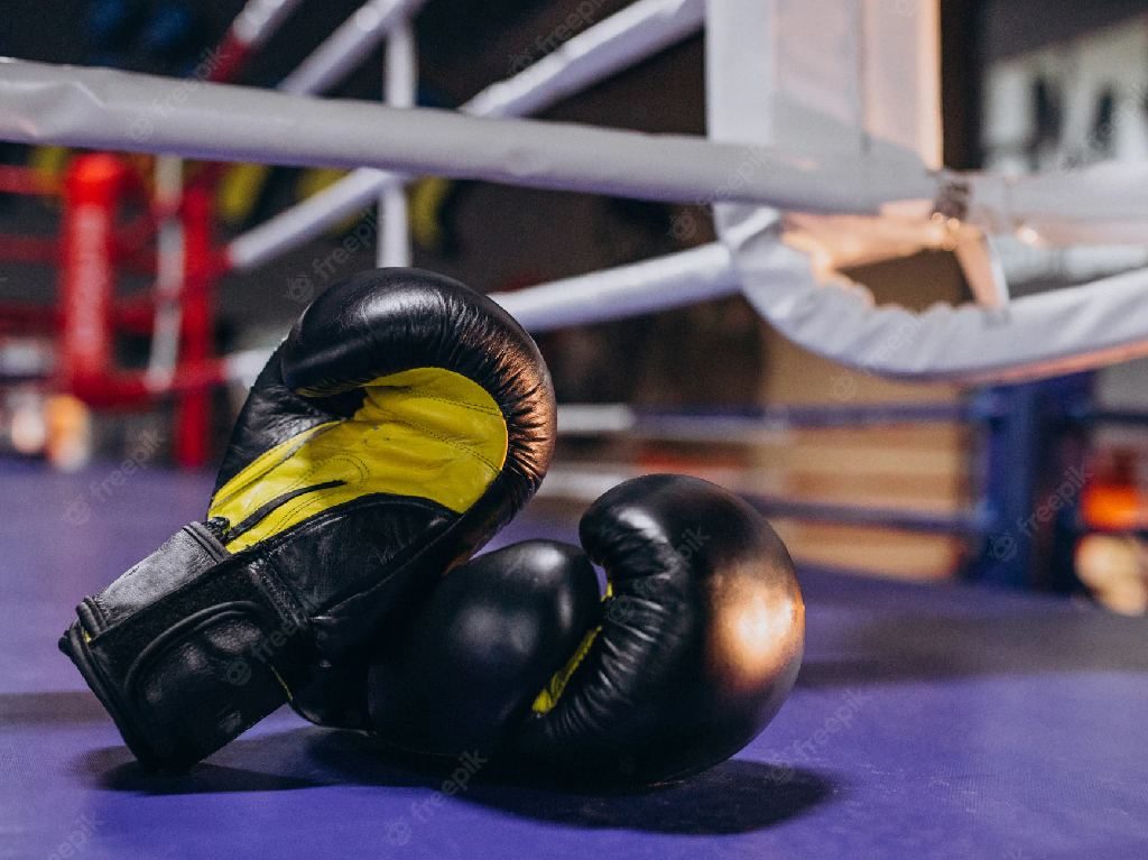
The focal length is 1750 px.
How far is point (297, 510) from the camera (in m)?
0.929
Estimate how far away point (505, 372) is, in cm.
89.4
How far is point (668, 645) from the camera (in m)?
0.864
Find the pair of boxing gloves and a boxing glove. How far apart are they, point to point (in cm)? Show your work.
Pair of boxing gloves: at (404, 573), depth ≈ 92.0 cm
Boxing glove: at (325, 510), depth ≈ 92.7 cm
Gap across the image ≈ 5.4 cm
Depth gap = 92.7 − 92.0 = 0.7 cm
Distance = √(gap across the image² + depth gap²) = √(5.4² + 0.7²) = 5.4 cm
